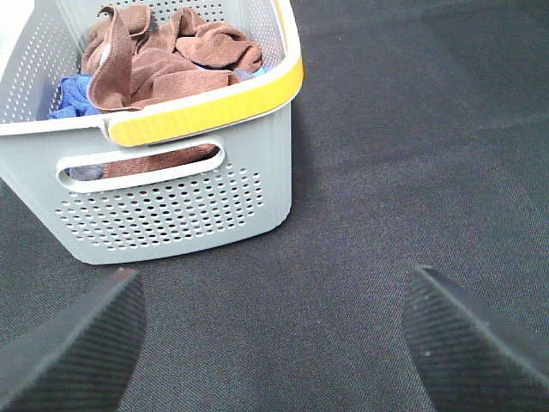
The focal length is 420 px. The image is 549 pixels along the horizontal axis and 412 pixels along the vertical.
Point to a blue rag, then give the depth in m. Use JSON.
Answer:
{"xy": [74, 94], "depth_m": 0.483}

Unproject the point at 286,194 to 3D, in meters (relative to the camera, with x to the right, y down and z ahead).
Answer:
(0.014, 0.007, 0.413)

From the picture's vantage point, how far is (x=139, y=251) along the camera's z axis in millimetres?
407

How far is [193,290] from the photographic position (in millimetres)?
403

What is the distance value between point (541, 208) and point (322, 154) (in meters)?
0.23

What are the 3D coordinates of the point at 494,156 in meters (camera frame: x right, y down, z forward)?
(0.250, -0.035, 0.481)

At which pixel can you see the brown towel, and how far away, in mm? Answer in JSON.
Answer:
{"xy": [129, 74], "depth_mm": 416}

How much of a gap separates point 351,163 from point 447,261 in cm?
15.2

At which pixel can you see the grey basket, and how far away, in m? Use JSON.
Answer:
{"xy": [171, 207], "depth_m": 0.362}

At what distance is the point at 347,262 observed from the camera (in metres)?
0.41

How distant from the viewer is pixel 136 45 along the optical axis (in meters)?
0.57

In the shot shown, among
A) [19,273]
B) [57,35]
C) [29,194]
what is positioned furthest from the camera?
[57,35]

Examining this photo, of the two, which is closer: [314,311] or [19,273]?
[314,311]

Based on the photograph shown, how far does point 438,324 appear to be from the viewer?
0.10 meters

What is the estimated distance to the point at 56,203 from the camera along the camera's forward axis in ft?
1.11

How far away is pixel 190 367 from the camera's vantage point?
358 mm

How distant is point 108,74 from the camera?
0.38 metres

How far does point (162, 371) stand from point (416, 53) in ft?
1.74

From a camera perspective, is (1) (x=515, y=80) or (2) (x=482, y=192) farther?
(1) (x=515, y=80)

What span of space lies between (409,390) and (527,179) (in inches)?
10.41
